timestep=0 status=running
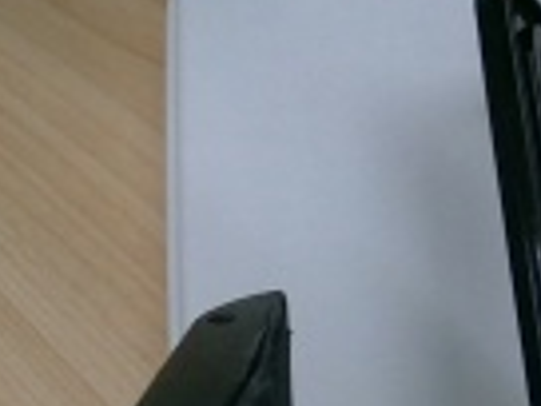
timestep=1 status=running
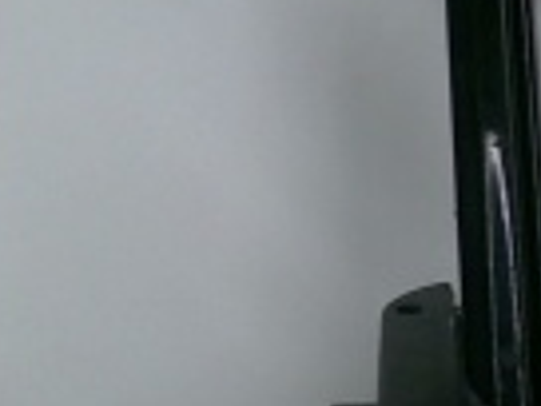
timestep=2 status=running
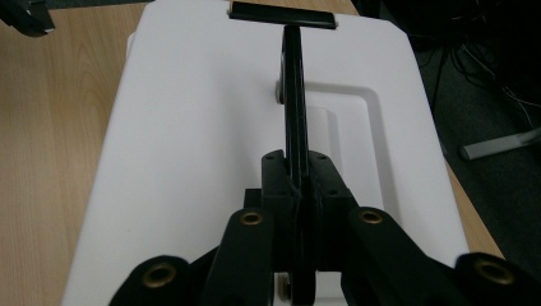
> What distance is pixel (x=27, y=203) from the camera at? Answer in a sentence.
Pixel (x=27, y=203) sits about 11.7 inches away.
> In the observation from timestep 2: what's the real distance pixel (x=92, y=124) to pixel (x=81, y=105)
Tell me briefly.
Somewhere around 1.3 inches.
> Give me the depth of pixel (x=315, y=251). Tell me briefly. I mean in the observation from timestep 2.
About 3.2 inches.
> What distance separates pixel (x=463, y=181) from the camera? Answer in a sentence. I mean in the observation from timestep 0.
Its depth is about 6.9 inches.
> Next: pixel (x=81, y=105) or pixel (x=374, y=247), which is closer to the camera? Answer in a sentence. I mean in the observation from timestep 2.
The closer one is pixel (x=374, y=247).
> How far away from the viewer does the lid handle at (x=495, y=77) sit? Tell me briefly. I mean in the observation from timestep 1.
About 3.1 inches from the camera.
